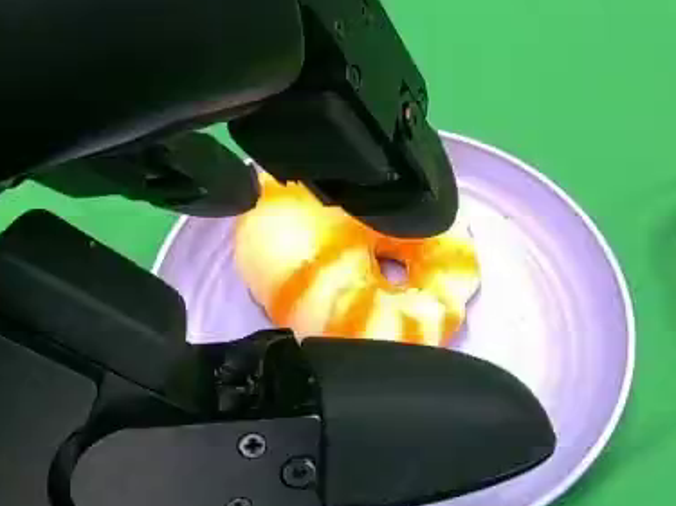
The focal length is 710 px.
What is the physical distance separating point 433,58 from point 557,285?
0.165 meters

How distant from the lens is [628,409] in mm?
291

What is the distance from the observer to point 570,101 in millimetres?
392

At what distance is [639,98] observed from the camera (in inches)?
15.44

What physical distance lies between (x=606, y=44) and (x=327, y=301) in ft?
0.829

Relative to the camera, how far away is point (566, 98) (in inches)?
15.47

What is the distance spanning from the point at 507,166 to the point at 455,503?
0.156 m

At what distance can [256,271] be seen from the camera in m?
0.294

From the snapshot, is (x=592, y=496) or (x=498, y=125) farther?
(x=498, y=125)

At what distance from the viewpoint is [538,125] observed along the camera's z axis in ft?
1.253

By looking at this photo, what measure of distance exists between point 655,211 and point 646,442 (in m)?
0.120

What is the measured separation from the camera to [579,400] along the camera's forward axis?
0.283 meters

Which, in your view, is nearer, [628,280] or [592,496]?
[592,496]

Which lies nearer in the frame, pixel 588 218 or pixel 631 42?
pixel 588 218

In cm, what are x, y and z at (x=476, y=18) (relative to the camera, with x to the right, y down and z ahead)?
(8.3, -14.1, 43.3)

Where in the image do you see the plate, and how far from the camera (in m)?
(579,310), 0.307 m

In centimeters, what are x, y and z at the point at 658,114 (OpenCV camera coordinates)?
(17.1, -7.4, 38.5)

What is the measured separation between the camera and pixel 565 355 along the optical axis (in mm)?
299
